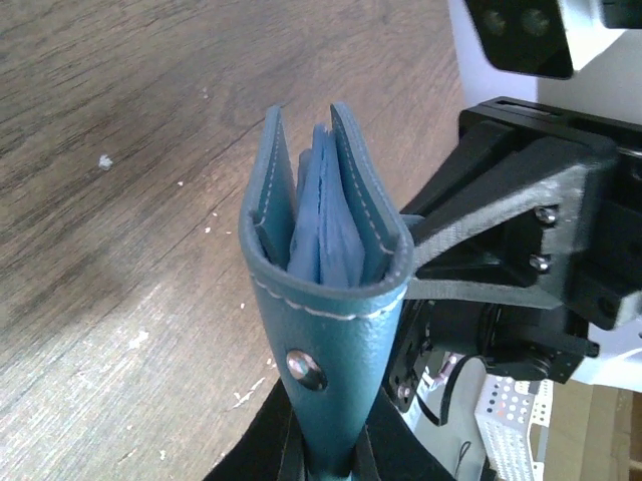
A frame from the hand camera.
Prompt: Which object, point (475, 430) or point (83, 361), has more distance to the camera?
Response: Point (475, 430)

Prompt: Who's farther from the camera here, point (525, 405) or point (339, 151)?
Response: Point (525, 405)

Prompt: distance from point (525, 405) to point (166, 447)? Round it. Spell it out.
Response: Fifty-eight centimetres

Prompt: If I'm looking through this camera, how far away is point (166, 447)? Round it. Spell it out.
Response: Nineteen centimetres

Prompt: Tell me how far into the scene point (74, 113) sits, measured from the camera. Round it. Spell it out.
Response: Fifteen centimetres

Prompt: Depth to point (20, 107), please. Round it. Spell it out.
Response: Thirteen centimetres

Prompt: Estimate how far point (20, 107) lies from point (339, 151) in the physical scene. Round it. Spell it out.
Response: Thirteen centimetres

